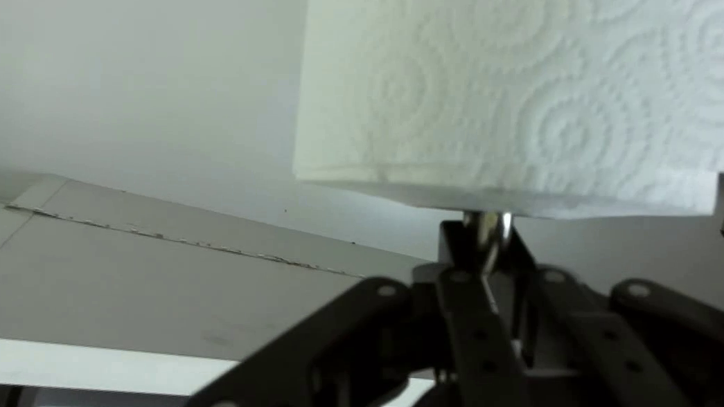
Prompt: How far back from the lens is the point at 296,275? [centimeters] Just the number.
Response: 48.5

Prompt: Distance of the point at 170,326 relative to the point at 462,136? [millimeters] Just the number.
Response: 283

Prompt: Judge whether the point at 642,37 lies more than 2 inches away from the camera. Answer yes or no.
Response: yes

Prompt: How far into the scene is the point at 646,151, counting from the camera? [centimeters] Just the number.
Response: 9.5

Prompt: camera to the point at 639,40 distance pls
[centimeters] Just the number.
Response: 9.1

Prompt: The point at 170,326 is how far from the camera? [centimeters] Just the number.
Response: 32.5

